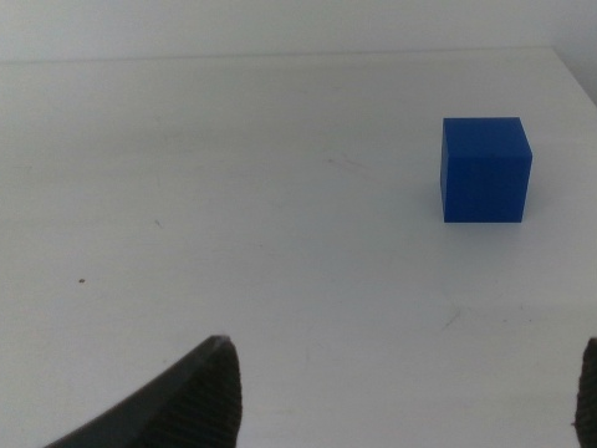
how far the blue cube from gripper fingers -> It's 242mm.
